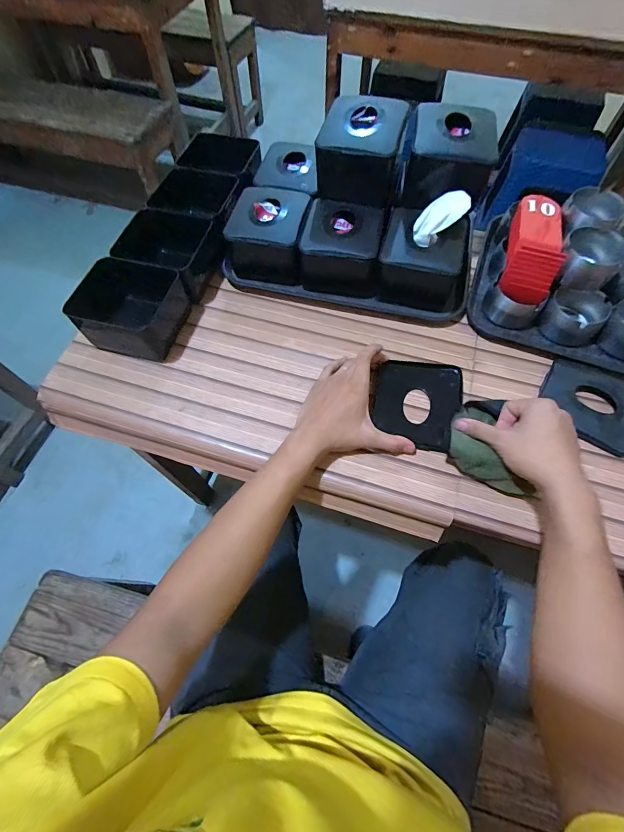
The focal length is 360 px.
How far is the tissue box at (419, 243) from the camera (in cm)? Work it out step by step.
Edge pixels: (440, 196), (439, 311)
Actual size ≈ 17.4 cm
Apparent size = √((440 − 439)² + (311 − 196)²) = 115 px
Distance from the camera = focal length × actual size ÷ apparent size = 360 × 17.4 ÷ 115 = 54.5 cm
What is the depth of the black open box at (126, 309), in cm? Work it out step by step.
Edge pixels: (70, 296), (184, 323)
Actual size ≈ 17.4 cm
Apparent size = √((184 − 70)² + (323 − 296)²) = 117 px
Distance from the camera = focal length × actual size ÷ apparent size = 360 × 17.4 ÷ 117 = 53.5 cm
